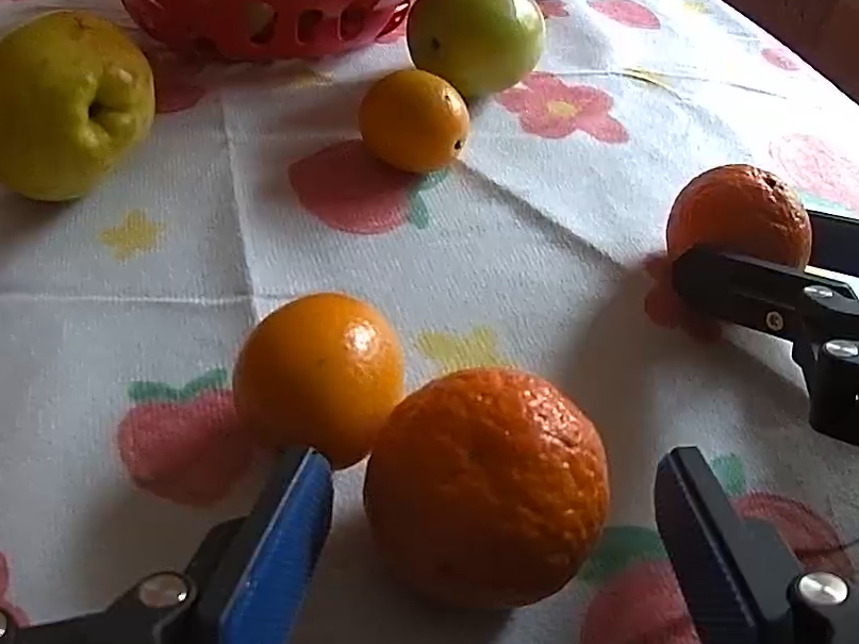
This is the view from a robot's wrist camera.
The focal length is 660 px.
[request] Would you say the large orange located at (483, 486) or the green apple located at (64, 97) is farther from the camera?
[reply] the green apple
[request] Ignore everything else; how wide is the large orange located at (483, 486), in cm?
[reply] 4.3 cm
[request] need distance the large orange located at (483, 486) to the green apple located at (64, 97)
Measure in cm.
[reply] 14.6 cm
